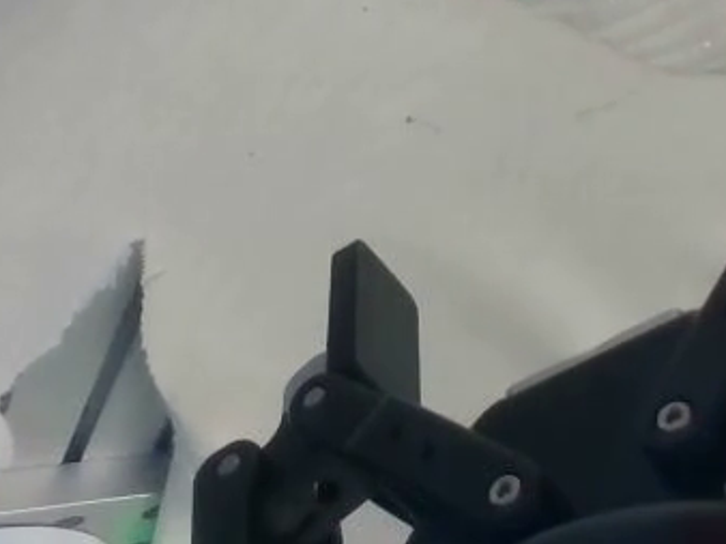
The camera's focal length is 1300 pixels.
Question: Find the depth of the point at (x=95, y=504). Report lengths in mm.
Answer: 583

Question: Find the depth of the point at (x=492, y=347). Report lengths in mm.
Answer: 606

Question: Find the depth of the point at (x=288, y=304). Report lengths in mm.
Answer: 521

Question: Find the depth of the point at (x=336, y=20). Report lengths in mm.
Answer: 394

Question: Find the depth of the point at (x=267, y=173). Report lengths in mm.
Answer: 445

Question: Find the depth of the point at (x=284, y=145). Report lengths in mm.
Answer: 435

